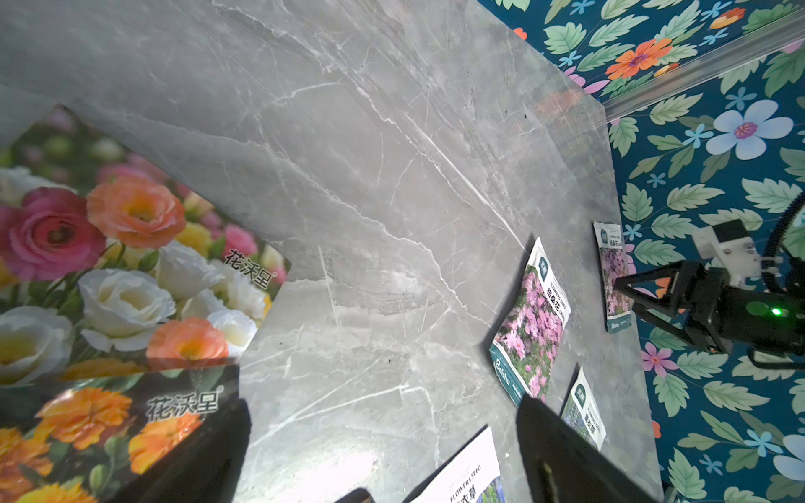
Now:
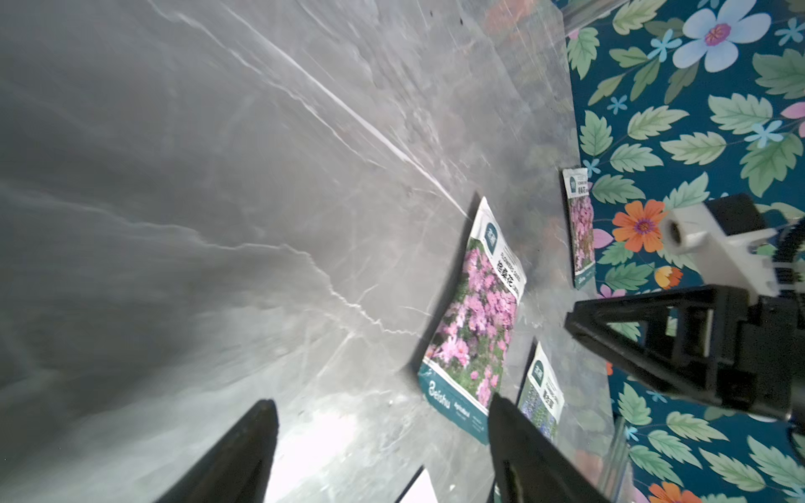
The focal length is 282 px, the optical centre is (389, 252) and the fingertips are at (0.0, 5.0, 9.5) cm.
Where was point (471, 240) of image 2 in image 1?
[528, 266]
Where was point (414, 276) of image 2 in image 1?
[488, 283]
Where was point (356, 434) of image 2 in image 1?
[448, 377]
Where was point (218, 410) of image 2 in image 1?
[385, 327]
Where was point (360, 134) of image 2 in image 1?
[461, 185]
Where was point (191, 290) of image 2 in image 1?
[380, 256]
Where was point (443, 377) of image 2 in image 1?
[505, 359]
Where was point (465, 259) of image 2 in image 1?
[524, 279]
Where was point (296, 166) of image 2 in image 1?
[428, 199]
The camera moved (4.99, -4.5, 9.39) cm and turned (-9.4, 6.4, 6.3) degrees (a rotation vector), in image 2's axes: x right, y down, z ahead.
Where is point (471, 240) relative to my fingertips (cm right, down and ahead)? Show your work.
Same point in image 1: (528, 266)
Lens distortion: small, but non-square pixels can throw off triangulation
Depth ≈ 24.3 cm
Right of the camera = (x - centre x) * depth / focal length = (471 - 389) * 24.3 / 282 = 7.1 cm
Down from the camera = (y - centre y) * depth / focal length = (240 - 252) * 24.3 / 282 = -1.0 cm
From the fingertips = (right, down, depth) - fingertips = (7.1, -1.0, 24.3) - (0.0, 5.0, 9.5) = (7.1, -6.0, 14.8) cm
Would the fingertips close on that exact spot? no
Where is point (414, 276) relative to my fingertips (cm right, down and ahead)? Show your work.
Same point in image 1: (488, 283)
Lens distortion: small
Corrected for the turn = (488, 283) rotated by (9.4, -6.4, -6.3) degrees = (454, 227)
Shift in y = 227 - 276 = -49 px
Pixels from centre = 227 - 252 = -25 px
Depth = (focal length * move down - pixels from centre * move ahead) / shift = (282 * (-4.5) - (-25) * 9.39) / (-49) = (-1269 - (-234.75)) / (-49) = -1034.25 / (-49) = 21.1 cm
Right of the camera = (x - centre x) * depth / focal length = (414 - 389) * 21.1 / 282 = 1.9 cm
Down from the camera = (y - centre y) * depth / focal length = (276 - 252) * 21.1 / 282 = 1.8 cm
From the fingertips = (right, down, depth) - fingertips = (1.9, 1.8, 21.1) - (0.0, 5.0, 9.5) = (1.9, -3.2, 11.6) cm
Would the fingertips close on that exact spot? no
